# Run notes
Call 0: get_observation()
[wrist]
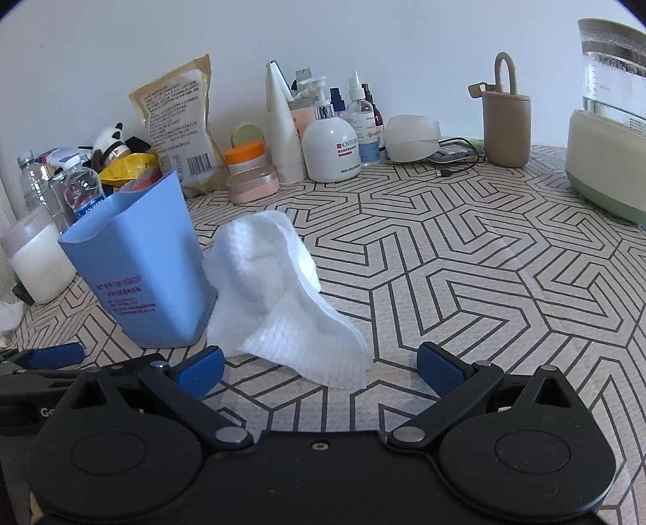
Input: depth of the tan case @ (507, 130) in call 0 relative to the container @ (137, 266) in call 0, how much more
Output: 15.2 cm
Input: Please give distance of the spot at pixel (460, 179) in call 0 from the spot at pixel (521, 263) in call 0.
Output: 16.0 cm
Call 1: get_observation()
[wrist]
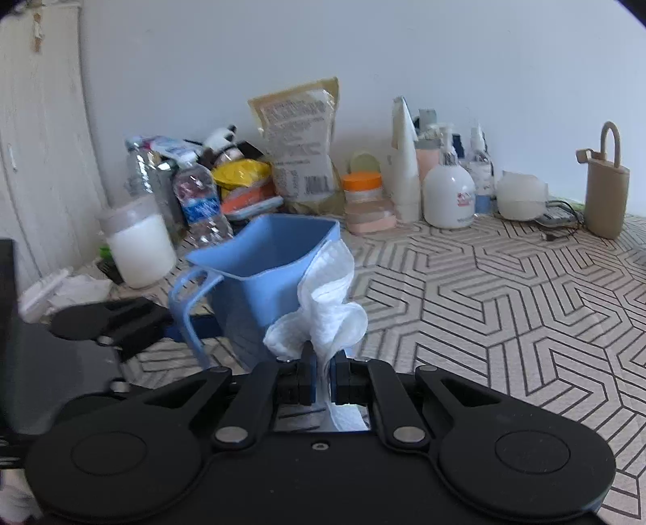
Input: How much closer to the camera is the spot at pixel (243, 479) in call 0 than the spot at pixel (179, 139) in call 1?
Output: 54.2 cm
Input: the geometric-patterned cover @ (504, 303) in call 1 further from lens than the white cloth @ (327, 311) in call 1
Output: yes
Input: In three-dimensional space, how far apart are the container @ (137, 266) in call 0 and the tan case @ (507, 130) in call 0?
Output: 39.6 cm
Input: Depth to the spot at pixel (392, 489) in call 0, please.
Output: 4.3 cm
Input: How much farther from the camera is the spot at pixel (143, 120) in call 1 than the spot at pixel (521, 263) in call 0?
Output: 41.7 cm
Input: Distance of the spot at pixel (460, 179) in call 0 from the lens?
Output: 29.9 cm
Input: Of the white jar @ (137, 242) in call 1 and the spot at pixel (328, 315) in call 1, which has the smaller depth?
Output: the spot at pixel (328, 315) in call 1
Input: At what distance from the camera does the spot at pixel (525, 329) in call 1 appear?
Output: 18.4 cm
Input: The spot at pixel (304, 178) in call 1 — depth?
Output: 42.3 cm
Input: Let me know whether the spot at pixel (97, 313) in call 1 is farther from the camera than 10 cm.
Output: yes
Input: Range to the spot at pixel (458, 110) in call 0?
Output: 39.2 cm
